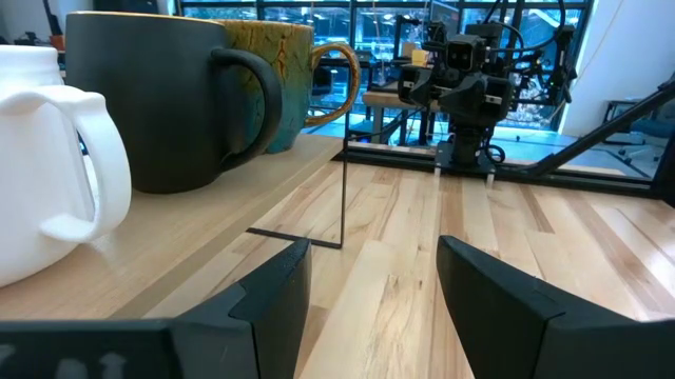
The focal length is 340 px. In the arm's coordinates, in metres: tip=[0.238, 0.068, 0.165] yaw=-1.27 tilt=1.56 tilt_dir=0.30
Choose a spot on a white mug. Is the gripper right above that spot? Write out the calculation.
White mug: at (50, 217)
Going straight down, the gripper lands: below the image
Gap right in the image ~ -0.131 m
Gap up in the image ~ 0.032 m
Image right, in the arm's axes = (cos(yaw), sin(yaw)) = (cos(-1.27), sin(-1.27)) = (0.296, -0.955)
Image up, in the arm's axes = (-sin(yaw), cos(yaw)) = (0.955, 0.296)
Move = gap right * image right + gap up * image up = -0.131 * (0.296, -0.955) + 0.032 * (0.955, 0.296) = (-0.008, 0.135) m
New position = tip + move = (0.238, 0.068) + (-0.008, 0.135) = (0.230, 0.203) m
Length of the move = sqrt((-0.008)**2 + 0.135**2) = 0.135 m
Lined up (within 0.02 m)? 0.135 >= 0.02, so no
